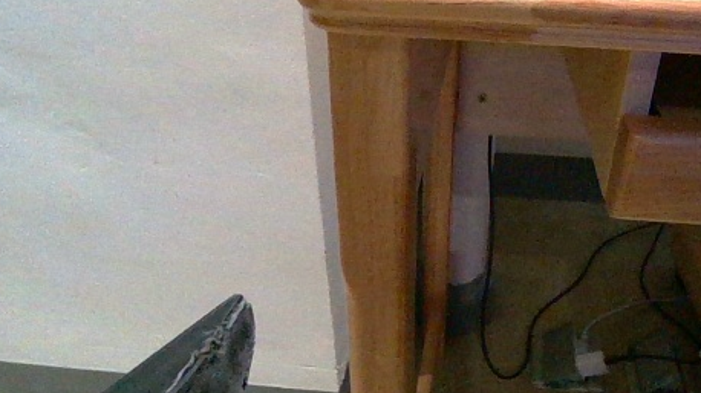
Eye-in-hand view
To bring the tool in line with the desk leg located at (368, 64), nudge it left.
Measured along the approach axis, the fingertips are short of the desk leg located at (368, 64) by 7.3 in.
